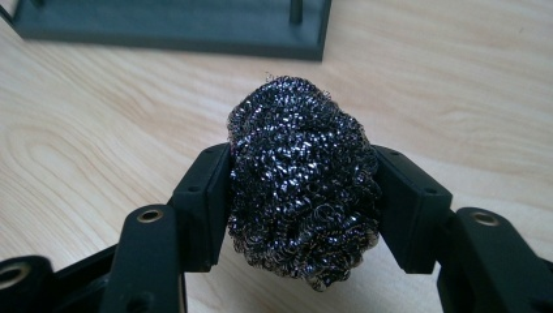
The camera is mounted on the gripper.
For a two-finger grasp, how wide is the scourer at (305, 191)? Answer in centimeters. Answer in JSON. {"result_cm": 4.3}
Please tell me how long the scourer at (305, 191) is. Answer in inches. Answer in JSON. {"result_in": 2.7}
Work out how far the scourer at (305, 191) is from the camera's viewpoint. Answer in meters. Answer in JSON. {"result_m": 0.077}
